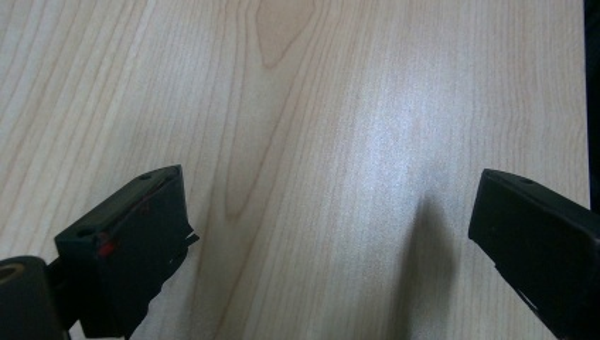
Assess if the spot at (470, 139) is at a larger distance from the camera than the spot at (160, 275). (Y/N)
Y
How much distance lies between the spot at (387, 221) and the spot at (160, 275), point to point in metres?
I get 0.072m.
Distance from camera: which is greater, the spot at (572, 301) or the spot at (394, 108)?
Looks like the spot at (394, 108).
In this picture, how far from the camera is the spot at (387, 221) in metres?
Approximately 0.107m.
